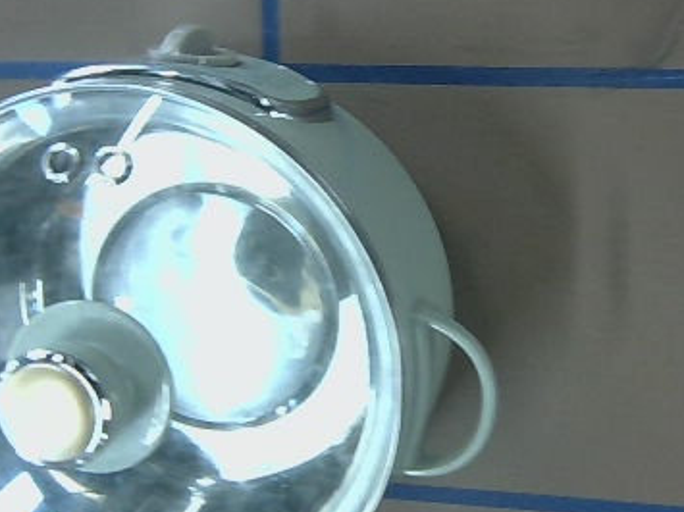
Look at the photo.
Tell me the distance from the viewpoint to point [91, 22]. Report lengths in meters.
0.508

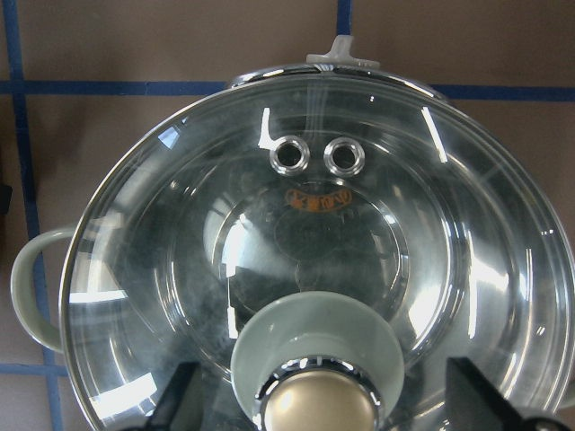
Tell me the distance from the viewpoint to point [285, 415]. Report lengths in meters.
0.139

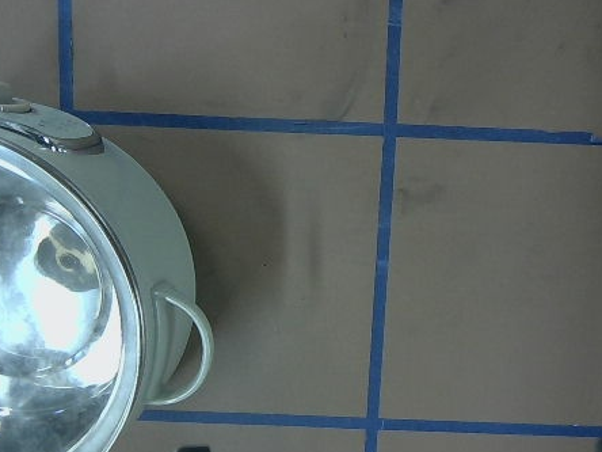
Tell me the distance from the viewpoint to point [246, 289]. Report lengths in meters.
0.501

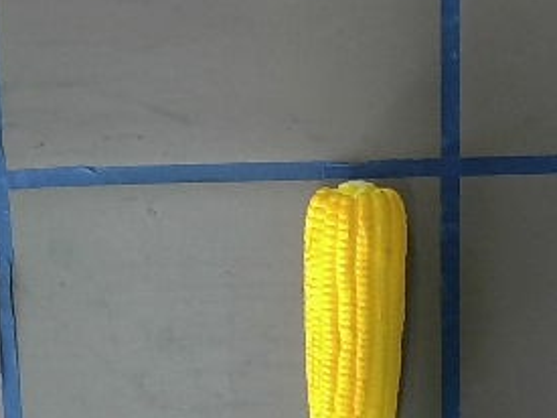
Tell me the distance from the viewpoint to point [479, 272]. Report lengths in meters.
0.495

